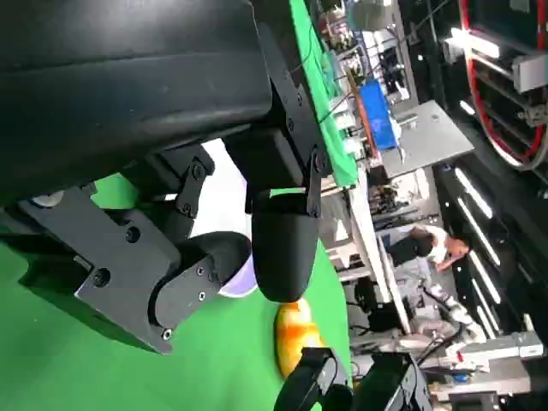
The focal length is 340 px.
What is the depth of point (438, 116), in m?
1.617
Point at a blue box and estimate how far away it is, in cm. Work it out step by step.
Location: (377, 116)
Opposite edges: (367, 80), (388, 149)
Size in pixels = √((388 − 367)² + (149 − 80)²) = 72 px
True size ≈ 25.1 cm
Distance from the camera = focal length × true size / size in pixels = 340 × 25.1 / 72 = 118.5 cm
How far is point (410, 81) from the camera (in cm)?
579.8
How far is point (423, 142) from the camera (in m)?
1.503
